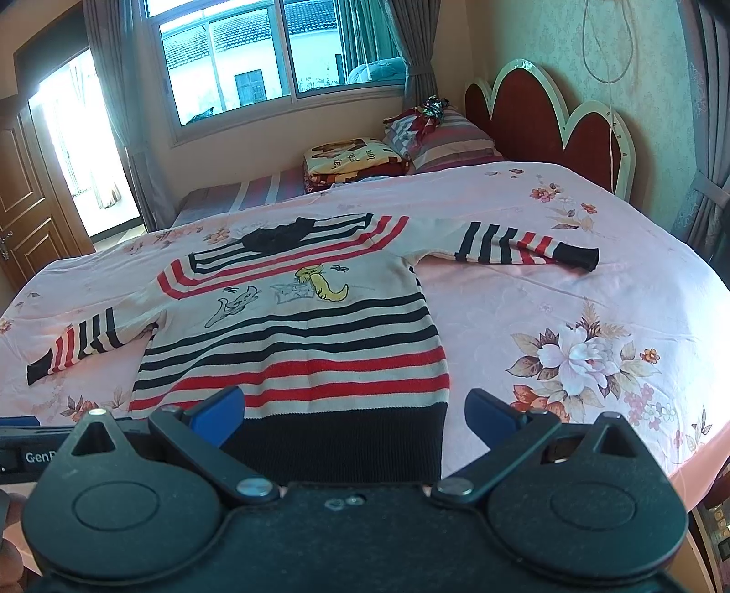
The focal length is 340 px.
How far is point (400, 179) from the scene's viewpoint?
845 millimetres

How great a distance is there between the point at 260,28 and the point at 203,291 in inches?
86.38

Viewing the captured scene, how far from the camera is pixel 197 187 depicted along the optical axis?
202.4 centimetres

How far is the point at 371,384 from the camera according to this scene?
0.373 meters

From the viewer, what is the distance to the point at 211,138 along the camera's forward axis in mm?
1862

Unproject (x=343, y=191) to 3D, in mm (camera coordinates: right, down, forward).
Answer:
(-35, -304, 828)

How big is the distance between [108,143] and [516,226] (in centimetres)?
372.5

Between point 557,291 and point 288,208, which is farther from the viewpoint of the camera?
point 288,208

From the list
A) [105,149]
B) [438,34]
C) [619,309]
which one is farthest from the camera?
[105,149]

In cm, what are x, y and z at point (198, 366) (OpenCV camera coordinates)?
(-21.1, 7.3, 41.2)

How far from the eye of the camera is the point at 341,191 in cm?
82.9

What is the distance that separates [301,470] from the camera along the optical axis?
305 millimetres

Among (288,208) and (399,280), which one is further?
(288,208)

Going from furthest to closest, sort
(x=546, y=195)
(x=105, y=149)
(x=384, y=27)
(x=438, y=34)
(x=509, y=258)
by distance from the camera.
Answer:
(x=105, y=149), (x=384, y=27), (x=438, y=34), (x=546, y=195), (x=509, y=258)

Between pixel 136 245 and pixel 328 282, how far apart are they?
65.1 cm

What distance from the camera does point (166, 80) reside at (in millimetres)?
1576

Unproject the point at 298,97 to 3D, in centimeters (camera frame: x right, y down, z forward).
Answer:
(-38.4, -137.9, 186.5)

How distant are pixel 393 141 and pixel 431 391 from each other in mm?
1747

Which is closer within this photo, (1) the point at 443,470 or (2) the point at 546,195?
(1) the point at 443,470

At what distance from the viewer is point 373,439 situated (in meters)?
0.321

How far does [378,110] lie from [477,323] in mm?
2011

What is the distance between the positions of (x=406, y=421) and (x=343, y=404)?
0.072 m

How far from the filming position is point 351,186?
0.848 m
